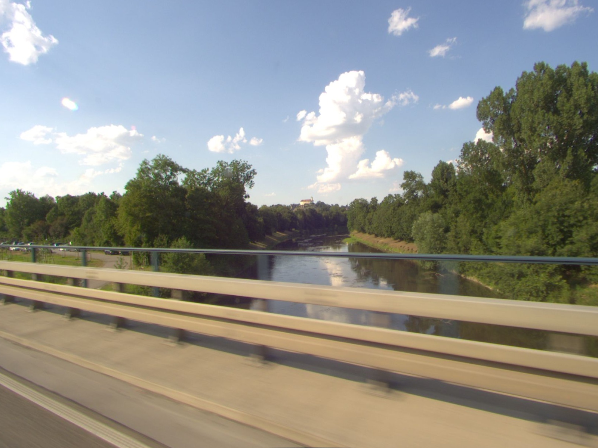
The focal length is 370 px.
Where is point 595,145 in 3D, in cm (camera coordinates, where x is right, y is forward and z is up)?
(5397, 6558, 1370)

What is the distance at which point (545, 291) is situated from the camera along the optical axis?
134 feet

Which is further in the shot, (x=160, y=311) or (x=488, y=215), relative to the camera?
(x=488, y=215)

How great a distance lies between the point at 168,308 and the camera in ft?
143

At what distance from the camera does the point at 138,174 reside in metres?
72.5

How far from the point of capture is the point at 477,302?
5861cm

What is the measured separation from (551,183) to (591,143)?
16.9 m

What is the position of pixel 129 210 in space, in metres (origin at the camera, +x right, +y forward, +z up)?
(-31.17, 68.52, 2.40)

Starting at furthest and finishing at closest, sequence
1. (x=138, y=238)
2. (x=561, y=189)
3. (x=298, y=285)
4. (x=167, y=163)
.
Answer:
(x=167, y=163) → (x=138, y=238) → (x=561, y=189) → (x=298, y=285)

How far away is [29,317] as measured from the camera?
630cm

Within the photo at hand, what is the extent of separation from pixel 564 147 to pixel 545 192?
11431 millimetres

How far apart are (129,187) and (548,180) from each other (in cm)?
7377

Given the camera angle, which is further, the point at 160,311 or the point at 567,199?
the point at 567,199

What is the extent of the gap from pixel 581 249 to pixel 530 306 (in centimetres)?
867

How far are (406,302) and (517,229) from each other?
22520mm

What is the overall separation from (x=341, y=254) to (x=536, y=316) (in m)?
49.4

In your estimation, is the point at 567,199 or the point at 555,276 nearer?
the point at 555,276

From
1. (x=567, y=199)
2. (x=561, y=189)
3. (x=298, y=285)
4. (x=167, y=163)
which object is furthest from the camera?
(x=167, y=163)

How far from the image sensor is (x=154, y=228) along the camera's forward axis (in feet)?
230

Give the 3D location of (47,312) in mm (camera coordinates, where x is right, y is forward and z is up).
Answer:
(-4395, 6515, -1491)

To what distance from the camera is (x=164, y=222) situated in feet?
225

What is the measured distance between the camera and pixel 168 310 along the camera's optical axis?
4279 cm

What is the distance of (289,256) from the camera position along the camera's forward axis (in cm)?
478
